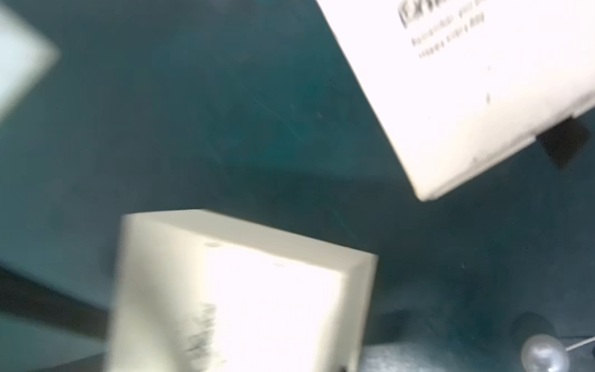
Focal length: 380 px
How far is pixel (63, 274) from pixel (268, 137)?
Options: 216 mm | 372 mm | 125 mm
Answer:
125 mm
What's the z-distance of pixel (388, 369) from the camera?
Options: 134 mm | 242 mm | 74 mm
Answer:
134 mm
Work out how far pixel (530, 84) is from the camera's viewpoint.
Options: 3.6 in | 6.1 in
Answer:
3.6 in
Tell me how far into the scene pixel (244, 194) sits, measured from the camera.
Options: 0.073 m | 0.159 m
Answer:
0.159 m
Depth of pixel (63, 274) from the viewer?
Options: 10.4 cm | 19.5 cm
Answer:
19.5 cm
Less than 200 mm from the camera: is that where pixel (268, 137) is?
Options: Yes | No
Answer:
Yes
